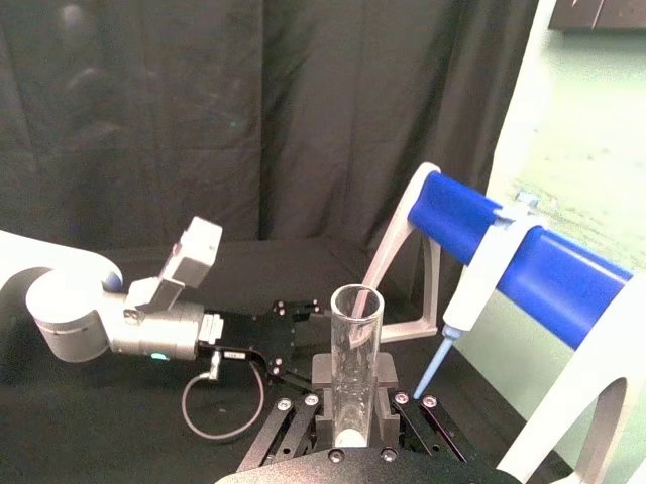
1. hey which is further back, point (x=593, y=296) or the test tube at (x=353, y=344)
point (x=593, y=296)
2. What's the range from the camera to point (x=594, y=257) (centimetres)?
30.8 centimetres
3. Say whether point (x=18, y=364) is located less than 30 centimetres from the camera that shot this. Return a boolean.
false
